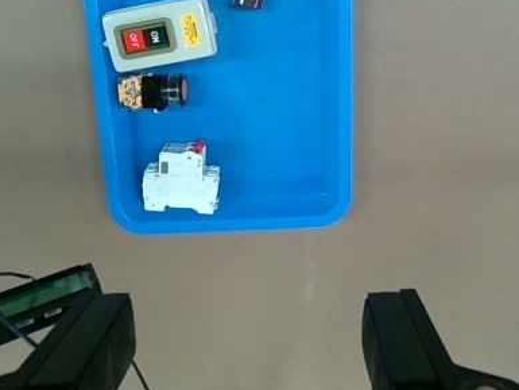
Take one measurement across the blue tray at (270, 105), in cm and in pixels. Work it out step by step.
Physical span ~ 26.2 cm
Edge pixels: (92, 73), (352, 67)
Span in pixels = sqrt((352 - 92)**2 + (73 - 67)**2) = 260 px
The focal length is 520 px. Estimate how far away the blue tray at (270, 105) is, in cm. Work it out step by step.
Distance from the camera = focal length * physical span / span in pixels = 520 * 26.2 / 260 = 52.4 cm
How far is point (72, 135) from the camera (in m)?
0.57
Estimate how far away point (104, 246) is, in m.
0.61
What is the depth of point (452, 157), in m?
0.59
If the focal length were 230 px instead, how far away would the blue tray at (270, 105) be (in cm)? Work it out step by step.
Distance from the camera = focal length * physical span / span in pixels = 230 * 26.2 / 260 = 23.2 cm
